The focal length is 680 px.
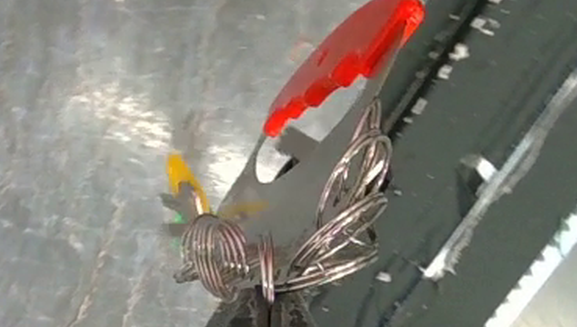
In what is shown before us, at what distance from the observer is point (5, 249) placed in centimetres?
34.7

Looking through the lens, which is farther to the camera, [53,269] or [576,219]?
[576,219]

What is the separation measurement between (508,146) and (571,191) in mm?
48

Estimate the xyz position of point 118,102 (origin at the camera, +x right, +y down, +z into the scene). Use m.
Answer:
(-0.083, -0.029, 0.332)

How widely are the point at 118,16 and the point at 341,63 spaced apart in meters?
0.183

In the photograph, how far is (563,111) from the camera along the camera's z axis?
36.0 centimetres

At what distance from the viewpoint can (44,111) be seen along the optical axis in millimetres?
329

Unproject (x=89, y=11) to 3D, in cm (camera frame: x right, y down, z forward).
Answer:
(-9.2, -7.0, 31.7)

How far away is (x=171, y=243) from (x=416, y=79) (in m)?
0.154

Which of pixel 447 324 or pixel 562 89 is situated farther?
pixel 447 324

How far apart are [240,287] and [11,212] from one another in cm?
24.1

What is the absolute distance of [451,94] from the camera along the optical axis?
351mm

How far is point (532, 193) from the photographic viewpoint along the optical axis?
1.218 ft

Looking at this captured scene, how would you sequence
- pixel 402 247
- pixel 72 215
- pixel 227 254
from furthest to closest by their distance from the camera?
pixel 402 247 > pixel 72 215 > pixel 227 254

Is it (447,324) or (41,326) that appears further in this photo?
(447,324)

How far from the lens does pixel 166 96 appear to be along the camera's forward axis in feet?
1.096

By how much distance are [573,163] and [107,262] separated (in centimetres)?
25.7

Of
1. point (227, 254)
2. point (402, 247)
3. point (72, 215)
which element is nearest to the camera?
point (227, 254)

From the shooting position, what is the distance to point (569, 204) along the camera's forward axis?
37.7 cm

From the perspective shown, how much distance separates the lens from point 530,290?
1.287ft

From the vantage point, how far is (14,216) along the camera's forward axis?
343mm

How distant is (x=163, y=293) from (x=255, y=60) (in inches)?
5.37

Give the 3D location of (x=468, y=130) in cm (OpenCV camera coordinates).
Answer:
(9.4, -1.7, 35.8)
